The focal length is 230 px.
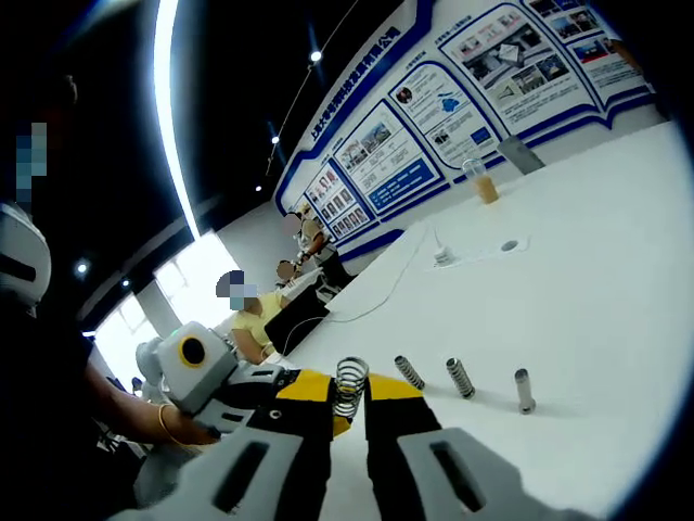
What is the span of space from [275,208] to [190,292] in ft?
8.853

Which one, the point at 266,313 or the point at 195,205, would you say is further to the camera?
the point at 195,205

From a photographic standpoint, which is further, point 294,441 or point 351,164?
point 351,164

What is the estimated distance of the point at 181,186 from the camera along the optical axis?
2.046 metres

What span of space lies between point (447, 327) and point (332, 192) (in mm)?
3363

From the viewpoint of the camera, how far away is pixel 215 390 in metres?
0.153

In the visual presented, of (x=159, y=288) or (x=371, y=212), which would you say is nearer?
(x=371, y=212)

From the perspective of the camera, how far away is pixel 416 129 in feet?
6.270

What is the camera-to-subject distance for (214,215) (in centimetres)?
422.5

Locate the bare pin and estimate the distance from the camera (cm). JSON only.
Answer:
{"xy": [524, 389], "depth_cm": 12.1}

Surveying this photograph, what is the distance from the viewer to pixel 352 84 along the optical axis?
1934mm

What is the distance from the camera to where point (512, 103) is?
1122 mm

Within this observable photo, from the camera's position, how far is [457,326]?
1.029ft

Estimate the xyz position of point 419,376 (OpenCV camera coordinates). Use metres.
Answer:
(0.085, 0.135, 0.254)

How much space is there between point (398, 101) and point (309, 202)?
253.0 cm

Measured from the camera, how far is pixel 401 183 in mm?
2498

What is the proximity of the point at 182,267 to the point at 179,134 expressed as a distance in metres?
2.887

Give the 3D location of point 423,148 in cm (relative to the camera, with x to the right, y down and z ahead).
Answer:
(73.7, -122.4, 201.4)
